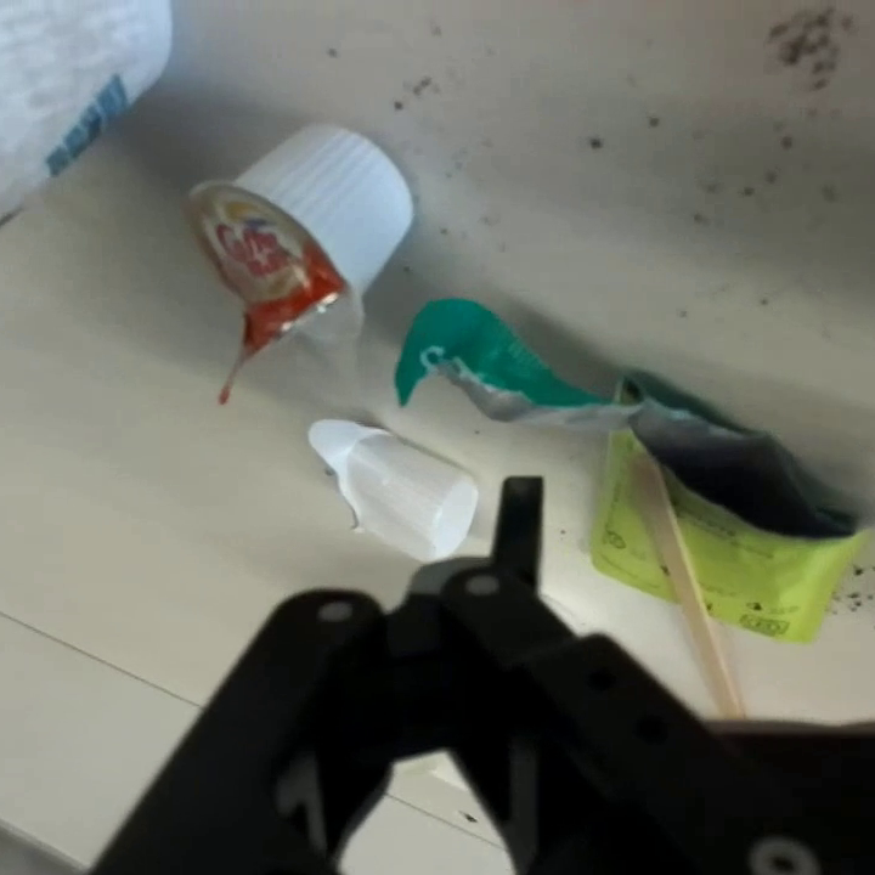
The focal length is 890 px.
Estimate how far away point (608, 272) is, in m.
0.165
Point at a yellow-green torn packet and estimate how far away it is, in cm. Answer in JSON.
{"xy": [744, 571], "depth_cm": 19.2}
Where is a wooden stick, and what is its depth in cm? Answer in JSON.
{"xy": [678, 547], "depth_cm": 19.4}
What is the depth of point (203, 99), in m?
0.176
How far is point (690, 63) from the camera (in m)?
0.130
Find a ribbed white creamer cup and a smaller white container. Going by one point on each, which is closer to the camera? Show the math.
Ribbed white creamer cup: at (338, 193), depth: about 15.2 cm
Smaller white container: at (408, 492), depth: about 22.1 cm
Depths: 15.2 < 22.1
Answer: ribbed white creamer cup
